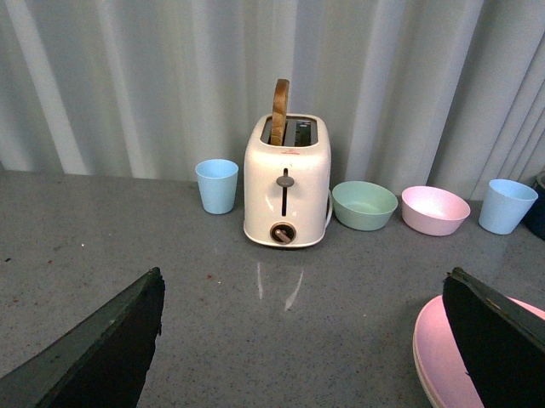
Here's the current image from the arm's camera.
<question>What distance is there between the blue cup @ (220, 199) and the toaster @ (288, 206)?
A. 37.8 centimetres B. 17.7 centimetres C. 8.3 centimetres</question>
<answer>B</answer>
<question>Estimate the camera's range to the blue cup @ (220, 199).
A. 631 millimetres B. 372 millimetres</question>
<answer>A</answer>
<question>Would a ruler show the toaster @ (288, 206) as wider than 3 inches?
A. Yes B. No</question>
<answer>A</answer>
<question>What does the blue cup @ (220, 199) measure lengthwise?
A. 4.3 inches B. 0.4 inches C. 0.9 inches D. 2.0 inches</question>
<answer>A</answer>
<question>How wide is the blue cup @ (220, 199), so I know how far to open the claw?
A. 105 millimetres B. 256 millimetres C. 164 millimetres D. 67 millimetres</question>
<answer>D</answer>
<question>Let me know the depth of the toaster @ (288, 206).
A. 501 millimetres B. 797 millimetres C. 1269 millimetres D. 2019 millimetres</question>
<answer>A</answer>
